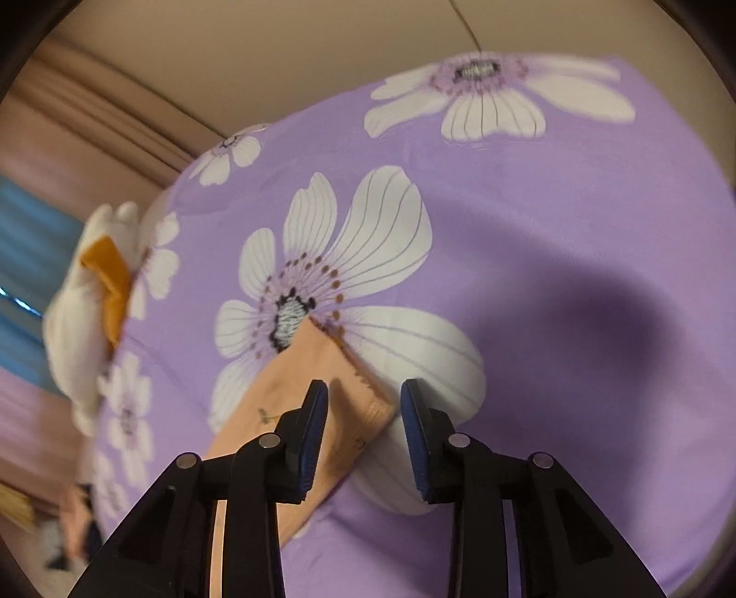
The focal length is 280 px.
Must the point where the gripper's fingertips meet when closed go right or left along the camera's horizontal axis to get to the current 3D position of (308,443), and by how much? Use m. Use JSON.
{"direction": "left", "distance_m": 0.020}

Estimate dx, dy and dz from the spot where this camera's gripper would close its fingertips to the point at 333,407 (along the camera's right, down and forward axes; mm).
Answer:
(-18, 9, 7)

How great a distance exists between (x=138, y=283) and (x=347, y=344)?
0.523m

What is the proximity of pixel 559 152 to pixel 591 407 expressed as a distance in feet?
0.427

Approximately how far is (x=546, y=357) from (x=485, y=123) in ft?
0.491

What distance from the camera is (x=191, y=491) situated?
0.173 ft

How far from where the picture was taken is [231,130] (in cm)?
99.8

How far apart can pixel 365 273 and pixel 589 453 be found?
0.453ft

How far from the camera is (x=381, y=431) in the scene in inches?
4.93

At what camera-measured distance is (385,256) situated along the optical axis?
0.487ft

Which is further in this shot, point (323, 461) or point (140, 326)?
point (140, 326)

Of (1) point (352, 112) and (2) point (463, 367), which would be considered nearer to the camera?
(2) point (463, 367)

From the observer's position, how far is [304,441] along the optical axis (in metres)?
0.081

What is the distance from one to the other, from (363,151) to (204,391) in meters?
0.259

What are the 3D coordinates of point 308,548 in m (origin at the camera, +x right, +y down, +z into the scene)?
(-0.032, 0.128, 0.115)

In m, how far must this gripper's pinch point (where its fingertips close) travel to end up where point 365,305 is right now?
0.046

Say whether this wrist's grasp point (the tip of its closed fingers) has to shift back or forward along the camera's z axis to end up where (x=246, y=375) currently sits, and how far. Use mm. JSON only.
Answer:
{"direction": "forward", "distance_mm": 71}

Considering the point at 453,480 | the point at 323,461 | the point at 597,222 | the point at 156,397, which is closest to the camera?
the point at 453,480

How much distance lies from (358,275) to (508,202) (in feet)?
0.297

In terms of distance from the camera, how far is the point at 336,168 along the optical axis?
0.691 ft

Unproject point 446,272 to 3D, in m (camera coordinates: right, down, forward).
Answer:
(0.037, -0.020, 0.129)

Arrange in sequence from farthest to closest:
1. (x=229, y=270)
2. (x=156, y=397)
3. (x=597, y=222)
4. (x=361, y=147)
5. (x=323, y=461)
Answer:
(x=156, y=397)
(x=229, y=270)
(x=361, y=147)
(x=323, y=461)
(x=597, y=222)

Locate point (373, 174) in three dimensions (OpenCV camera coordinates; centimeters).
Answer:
(0.4, -9.7, 17.7)

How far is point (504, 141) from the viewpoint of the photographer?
13.1 centimetres

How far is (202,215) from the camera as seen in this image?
15.84 inches

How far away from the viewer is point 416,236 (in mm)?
143

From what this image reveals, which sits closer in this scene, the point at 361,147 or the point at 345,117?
the point at 361,147
